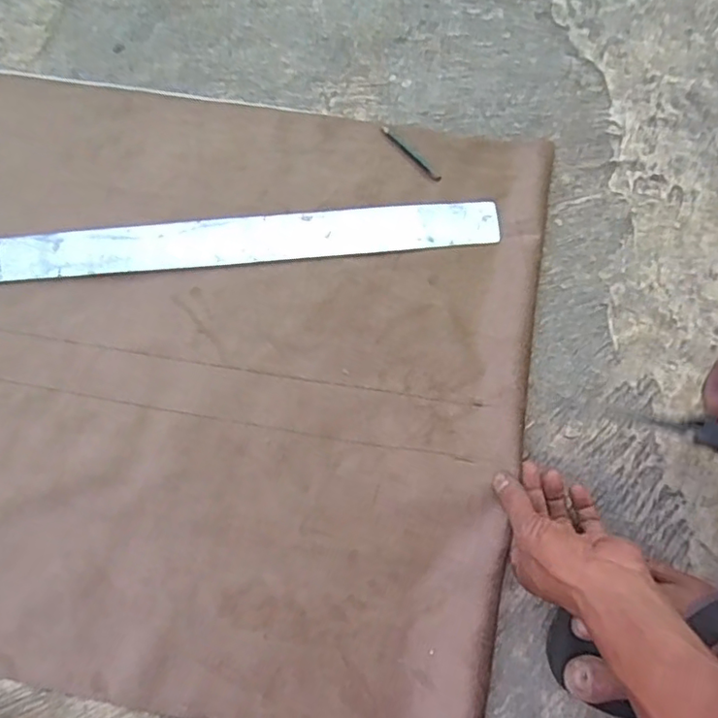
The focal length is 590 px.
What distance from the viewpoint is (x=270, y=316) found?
0.585 m

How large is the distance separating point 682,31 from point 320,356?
54.3cm

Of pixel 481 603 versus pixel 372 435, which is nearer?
pixel 481 603

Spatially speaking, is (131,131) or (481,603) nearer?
(481,603)

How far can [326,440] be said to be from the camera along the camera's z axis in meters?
0.552

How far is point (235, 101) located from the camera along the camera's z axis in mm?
655

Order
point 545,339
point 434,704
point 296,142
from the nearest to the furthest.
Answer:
point 434,704
point 545,339
point 296,142

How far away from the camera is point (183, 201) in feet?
2.018

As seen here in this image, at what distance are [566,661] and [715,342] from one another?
0.326m

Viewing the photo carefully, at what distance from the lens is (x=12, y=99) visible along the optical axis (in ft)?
2.162

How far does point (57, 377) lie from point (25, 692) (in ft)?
0.898

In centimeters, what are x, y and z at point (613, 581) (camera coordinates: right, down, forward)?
(17.3, 15.1, 40.2)

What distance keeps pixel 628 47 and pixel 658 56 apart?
3.4 cm

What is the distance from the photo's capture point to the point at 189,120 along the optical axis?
0.647 metres

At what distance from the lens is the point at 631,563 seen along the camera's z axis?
1.366ft

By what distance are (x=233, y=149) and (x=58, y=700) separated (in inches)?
21.29

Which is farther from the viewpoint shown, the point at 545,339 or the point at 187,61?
the point at 187,61

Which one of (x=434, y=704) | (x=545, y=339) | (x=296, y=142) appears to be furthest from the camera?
(x=296, y=142)

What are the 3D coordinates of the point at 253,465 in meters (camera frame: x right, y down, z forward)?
(-0.097, 0.098, 0.548)

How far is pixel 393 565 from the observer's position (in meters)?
0.518

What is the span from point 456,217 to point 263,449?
30.0 centimetres

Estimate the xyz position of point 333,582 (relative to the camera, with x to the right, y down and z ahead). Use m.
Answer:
(-0.022, 0.195, 0.517)

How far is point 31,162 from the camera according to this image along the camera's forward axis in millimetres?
638
